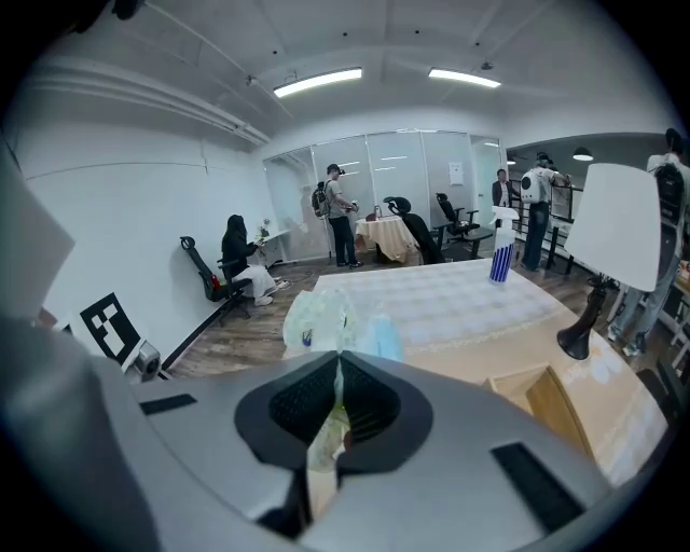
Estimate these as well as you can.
### How far away does the surface at 300,165 sit from the point where this was shot, in centimeters? Answer in JSON.
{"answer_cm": 304}

### Estimate the distance between the camera and the surface at 303,159. Use centimeters. Answer in JSON.
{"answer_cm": 297}

### The surface at 280,331 — depth, in centimeters? Answer in JSON.
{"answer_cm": 155}

### Estimate depth: the surface at 301,206. Use centimeters. Answer in JSON.
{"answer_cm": 337}

### I'd like the distance from the camera to the surface at 473,311. Use centimeters. Answer in JSON.
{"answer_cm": 35}

### How far does the camera sit from the surface at 370,156, in centimeters? Answer in JSON.
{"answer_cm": 280}

### Quick check: how far is the surface at 473,311 from the surface at 301,206, in centimeters? Answer in JSON.
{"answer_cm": 362}

